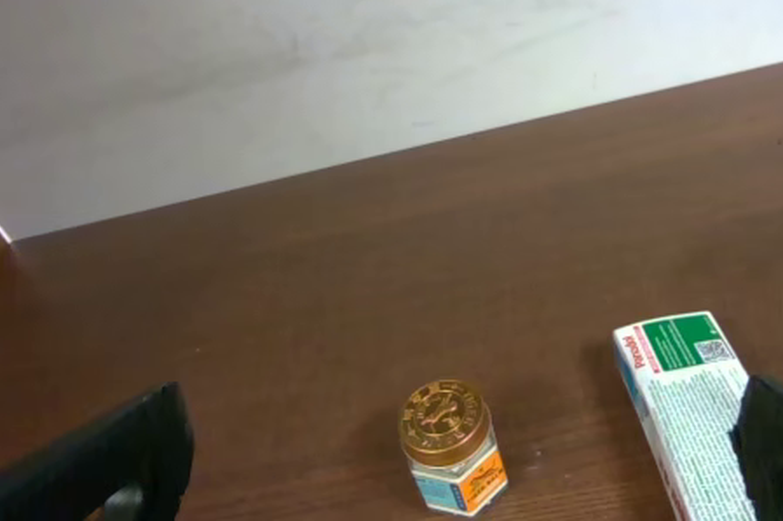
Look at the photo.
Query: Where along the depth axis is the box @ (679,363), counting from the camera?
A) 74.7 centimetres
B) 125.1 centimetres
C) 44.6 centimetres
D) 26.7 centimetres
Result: D)
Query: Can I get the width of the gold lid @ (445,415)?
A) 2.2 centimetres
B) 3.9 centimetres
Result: B)
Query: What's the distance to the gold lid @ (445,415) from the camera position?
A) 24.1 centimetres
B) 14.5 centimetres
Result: A)
